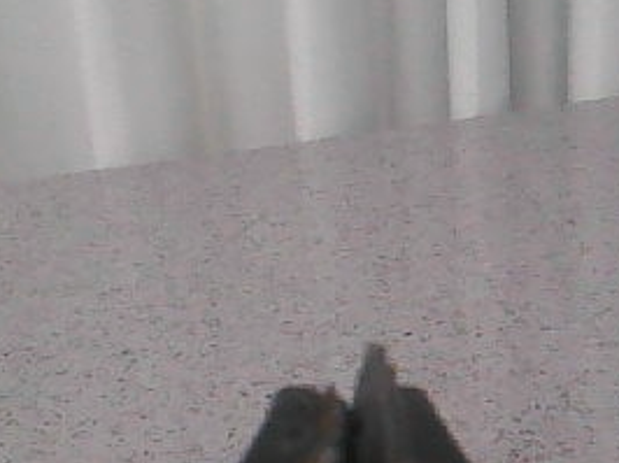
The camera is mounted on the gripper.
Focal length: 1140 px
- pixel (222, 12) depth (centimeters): 73.7
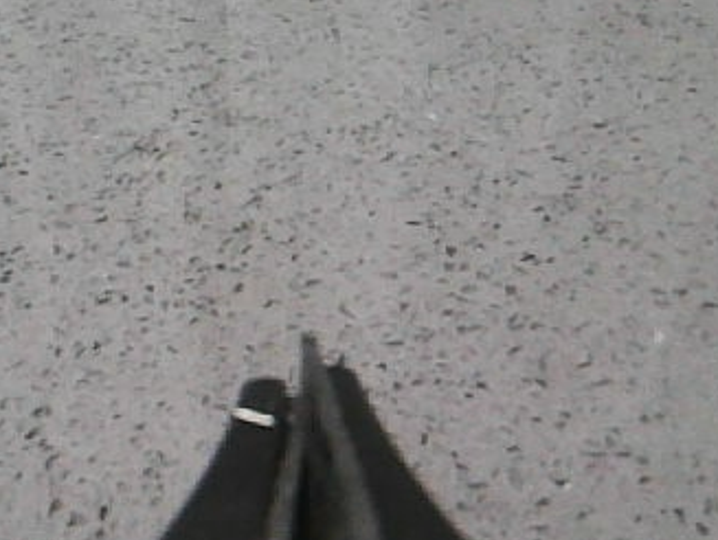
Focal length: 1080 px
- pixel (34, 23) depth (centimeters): 27.5
